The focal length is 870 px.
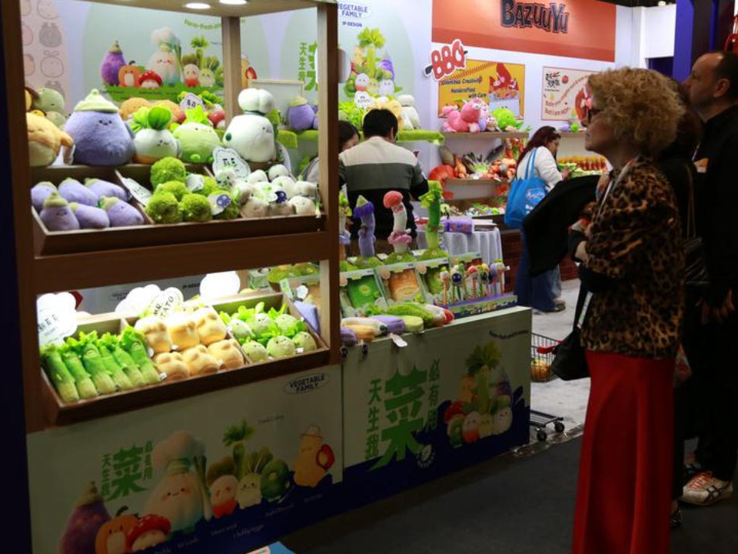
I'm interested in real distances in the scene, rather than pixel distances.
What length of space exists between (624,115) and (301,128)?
6.59 ft

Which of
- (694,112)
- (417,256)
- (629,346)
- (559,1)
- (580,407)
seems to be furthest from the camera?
(559,1)

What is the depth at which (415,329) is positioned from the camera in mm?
3770

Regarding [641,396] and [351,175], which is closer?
[641,396]

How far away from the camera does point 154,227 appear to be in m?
2.97

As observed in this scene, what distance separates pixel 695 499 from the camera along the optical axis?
371 cm

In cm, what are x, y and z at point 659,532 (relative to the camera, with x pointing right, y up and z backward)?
(98, -86, -289)

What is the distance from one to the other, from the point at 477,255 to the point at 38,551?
2.52 metres

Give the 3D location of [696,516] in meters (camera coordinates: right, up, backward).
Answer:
(1.38, -1.01, -3.62)

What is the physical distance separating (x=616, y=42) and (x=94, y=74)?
7708mm

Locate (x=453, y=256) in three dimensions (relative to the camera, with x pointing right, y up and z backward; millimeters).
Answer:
(422, 102, -4327)

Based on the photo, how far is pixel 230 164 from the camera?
3446 mm

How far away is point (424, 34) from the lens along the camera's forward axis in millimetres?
8435

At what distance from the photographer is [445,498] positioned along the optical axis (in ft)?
12.4

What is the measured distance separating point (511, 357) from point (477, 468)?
0.56 meters

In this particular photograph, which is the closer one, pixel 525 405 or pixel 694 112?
pixel 694 112

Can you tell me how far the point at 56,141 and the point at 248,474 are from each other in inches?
54.1

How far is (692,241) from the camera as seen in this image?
118 inches

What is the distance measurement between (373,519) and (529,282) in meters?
4.44

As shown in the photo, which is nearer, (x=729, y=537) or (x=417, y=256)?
(x=729, y=537)

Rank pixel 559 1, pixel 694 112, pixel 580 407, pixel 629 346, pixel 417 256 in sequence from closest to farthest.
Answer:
pixel 629 346
pixel 694 112
pixel 417 256
pixel 580 407
pixel 559 1

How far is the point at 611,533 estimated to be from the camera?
292 cm

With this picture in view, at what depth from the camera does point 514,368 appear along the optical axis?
4250mm
